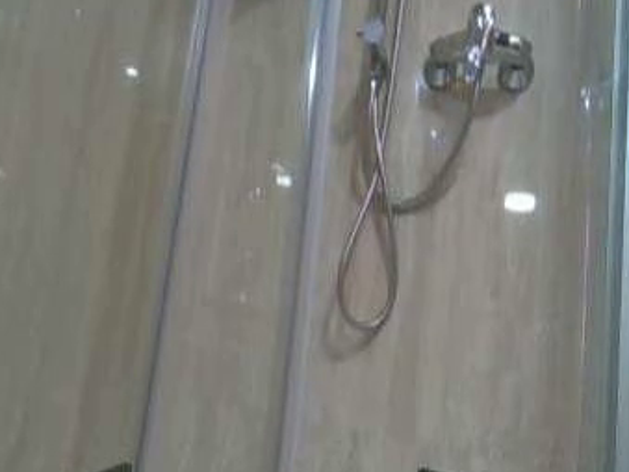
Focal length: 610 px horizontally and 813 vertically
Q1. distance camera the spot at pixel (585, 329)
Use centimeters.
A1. It's 105.8 centimeters away.

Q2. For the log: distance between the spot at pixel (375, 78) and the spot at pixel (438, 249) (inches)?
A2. Somewhere around 11.1 inches.

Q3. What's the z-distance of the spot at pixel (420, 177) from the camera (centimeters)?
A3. The depth is 116.4 centimeters.

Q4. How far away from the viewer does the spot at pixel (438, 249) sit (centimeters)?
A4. It's 112.6 centimeters away.

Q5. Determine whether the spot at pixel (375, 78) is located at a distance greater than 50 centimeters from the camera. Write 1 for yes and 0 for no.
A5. 1

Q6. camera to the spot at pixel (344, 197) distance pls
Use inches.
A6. I'd say 46.2 inches.

